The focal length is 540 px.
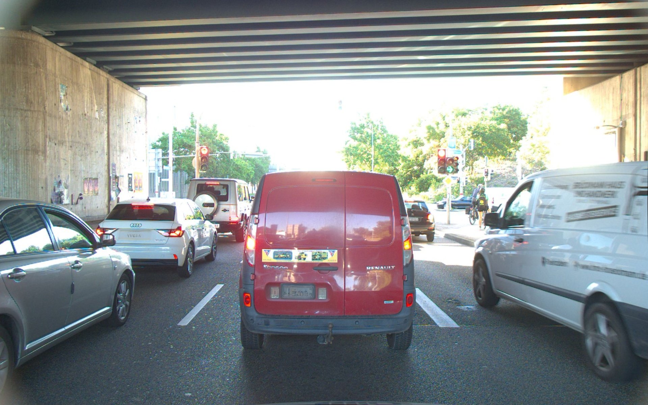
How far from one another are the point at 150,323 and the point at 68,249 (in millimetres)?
1679

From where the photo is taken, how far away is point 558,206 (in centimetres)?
596

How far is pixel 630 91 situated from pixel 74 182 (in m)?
15.1

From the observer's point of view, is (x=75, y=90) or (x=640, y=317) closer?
(x=640, y=317)

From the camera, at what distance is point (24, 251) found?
4.34 m

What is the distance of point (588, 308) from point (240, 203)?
13.3m

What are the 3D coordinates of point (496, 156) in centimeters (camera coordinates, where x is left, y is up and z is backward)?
(-2267, 551, -7400)

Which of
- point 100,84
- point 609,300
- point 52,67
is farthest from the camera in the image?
point 100,84

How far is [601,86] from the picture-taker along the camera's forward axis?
54.2ft

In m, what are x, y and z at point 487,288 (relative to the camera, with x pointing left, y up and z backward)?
(-2.29, -1.24, -7.90)

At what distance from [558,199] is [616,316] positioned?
1.54 meters

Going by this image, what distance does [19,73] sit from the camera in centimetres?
1199

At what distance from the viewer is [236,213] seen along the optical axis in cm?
1705

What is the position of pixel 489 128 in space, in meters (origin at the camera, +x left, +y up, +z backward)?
(-20.23, 8.48, -68.81)

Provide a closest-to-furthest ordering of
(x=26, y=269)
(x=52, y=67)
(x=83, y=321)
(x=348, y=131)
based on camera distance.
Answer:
(x=26, y=269) < (x=83, y=321) < (x=52, y=67) < (x=348, y=131)

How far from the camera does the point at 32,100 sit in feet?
39.9

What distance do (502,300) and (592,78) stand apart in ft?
47.4

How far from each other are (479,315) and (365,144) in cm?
6849

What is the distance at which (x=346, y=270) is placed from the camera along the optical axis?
5.06 meters

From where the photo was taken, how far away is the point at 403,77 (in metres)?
18.7

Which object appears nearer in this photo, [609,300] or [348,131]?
[609,300]

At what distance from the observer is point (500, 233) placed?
24.7 feet
